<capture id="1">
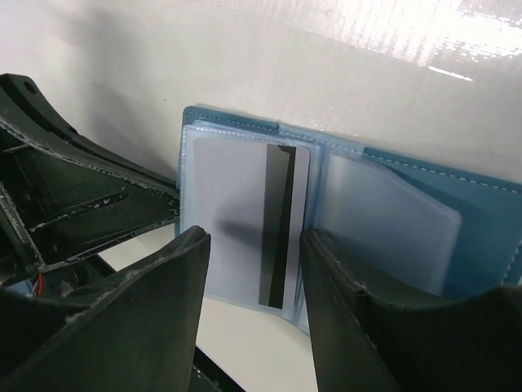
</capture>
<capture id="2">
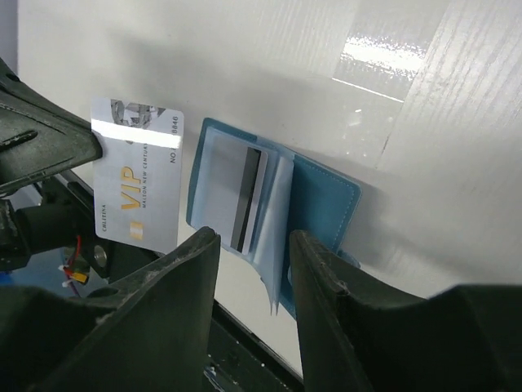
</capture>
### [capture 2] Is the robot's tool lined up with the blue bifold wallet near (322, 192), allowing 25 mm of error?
no

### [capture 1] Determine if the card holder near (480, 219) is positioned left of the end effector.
no

